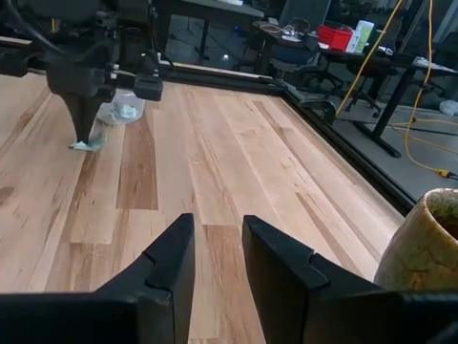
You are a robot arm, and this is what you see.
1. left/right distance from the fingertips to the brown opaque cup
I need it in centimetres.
right by 13.3
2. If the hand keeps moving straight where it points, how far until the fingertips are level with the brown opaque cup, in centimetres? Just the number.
5.6
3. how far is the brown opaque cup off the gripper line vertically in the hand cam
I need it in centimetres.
down by 5.5
